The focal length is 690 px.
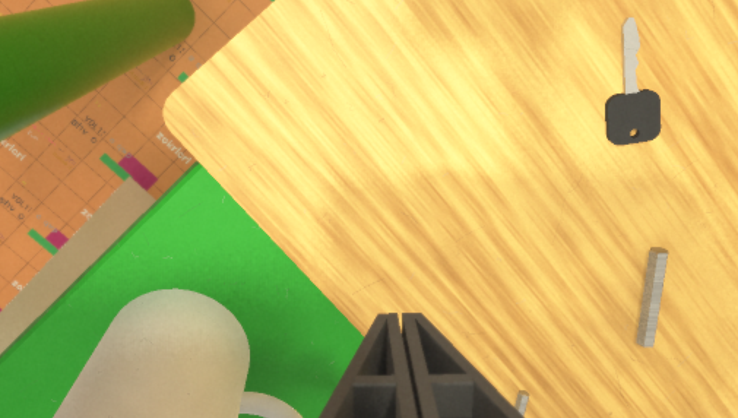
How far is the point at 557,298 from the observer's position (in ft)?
1.089

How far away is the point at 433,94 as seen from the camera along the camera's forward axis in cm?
29.5

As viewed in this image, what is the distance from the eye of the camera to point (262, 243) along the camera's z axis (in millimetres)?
317

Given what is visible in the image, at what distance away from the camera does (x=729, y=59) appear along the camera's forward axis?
29.6 cm

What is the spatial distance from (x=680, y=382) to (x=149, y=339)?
0.255 meters

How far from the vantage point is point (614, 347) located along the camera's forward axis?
1.123ft

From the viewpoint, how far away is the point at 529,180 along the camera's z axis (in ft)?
1.019

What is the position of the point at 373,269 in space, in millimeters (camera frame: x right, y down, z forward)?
(2, 28, 323)

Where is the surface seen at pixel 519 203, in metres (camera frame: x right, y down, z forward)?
(0.067, -0.002, 0.314)

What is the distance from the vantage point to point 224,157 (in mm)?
301

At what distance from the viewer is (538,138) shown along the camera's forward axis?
304 mm

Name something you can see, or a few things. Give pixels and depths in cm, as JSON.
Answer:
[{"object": "key", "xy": [632, 100], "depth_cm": 29.6}]
